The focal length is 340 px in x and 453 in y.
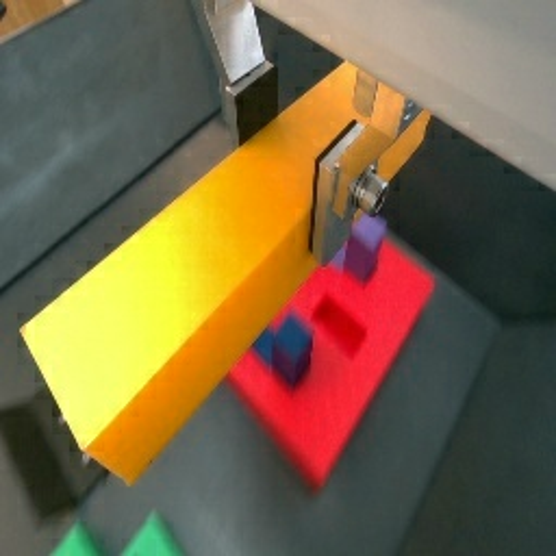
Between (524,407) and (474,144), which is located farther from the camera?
(474,144)

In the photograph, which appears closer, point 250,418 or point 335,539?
point 335,539

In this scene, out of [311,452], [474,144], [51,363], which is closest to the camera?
[51,363]

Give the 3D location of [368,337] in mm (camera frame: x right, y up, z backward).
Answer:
(109, -51, -385)

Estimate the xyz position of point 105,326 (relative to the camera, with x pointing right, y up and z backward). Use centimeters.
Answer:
(-5.6, -1.2, -11.3)

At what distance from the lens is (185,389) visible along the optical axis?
0.124 metres

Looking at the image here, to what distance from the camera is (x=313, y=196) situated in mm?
135

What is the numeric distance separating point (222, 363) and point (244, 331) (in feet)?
0.044

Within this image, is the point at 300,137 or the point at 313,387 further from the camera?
the point at 313,387

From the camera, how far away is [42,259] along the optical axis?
0.500 metres

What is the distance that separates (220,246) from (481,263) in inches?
16.58

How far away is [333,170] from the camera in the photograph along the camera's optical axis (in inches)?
4.69

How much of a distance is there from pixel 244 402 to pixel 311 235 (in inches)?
11.44

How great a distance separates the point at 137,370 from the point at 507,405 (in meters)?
0.408

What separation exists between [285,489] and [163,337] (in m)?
0.308

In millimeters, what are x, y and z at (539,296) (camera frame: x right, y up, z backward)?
(319, -17, -400)

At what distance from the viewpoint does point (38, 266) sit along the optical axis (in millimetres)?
496

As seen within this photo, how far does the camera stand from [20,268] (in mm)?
486

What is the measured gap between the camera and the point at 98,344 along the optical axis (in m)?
0.110

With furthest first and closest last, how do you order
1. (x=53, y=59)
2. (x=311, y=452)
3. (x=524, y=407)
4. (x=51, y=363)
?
(x=53, y=59) → (x=524, y=407) → (x=311, y=452) → (x=51, y=363)

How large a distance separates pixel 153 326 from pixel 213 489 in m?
0.305

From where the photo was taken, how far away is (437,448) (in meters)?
0.387

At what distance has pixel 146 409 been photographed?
0.363ft
